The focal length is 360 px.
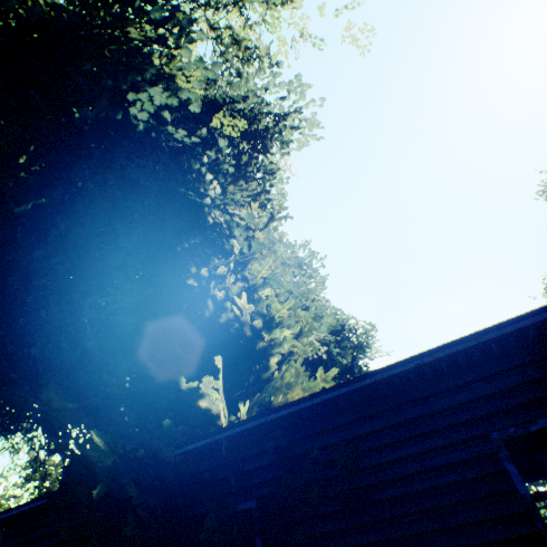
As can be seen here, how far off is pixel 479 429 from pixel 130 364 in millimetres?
7620

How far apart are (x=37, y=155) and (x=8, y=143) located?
0.81 metres

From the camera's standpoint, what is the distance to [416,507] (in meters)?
5.16

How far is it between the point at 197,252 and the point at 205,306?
1602mm

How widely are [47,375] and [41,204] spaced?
4.42 metres

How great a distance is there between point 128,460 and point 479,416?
5.86 metres

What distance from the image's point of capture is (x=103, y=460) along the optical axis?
5.41 m

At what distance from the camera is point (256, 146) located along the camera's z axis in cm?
1379

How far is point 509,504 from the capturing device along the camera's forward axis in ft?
15.4

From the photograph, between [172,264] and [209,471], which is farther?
[172,264]

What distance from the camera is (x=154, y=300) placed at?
8.65 metres

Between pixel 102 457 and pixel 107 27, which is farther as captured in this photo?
pixel 107 27

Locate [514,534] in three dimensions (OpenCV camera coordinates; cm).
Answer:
(296, 323, 456)

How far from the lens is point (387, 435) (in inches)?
228

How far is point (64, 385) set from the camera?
11.1 meters

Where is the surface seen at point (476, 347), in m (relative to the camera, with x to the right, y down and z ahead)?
(2.61, 0.96, 4.76)

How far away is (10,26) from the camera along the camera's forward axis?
7204 mm

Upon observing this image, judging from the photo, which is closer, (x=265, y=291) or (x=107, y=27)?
(x=107, y=27)

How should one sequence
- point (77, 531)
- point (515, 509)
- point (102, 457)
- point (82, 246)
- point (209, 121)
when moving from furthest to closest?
point (82, 246) → point (209, 121) → point (77, 531) → point (102, 457) → point (515, 509)

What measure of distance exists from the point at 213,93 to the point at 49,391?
951 cm

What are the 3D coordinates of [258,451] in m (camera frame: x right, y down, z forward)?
(-0.31, 3.38, 6.76)

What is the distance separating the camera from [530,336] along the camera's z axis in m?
5.14

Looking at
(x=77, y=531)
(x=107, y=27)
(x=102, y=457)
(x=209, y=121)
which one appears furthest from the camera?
(x=209, y=121)
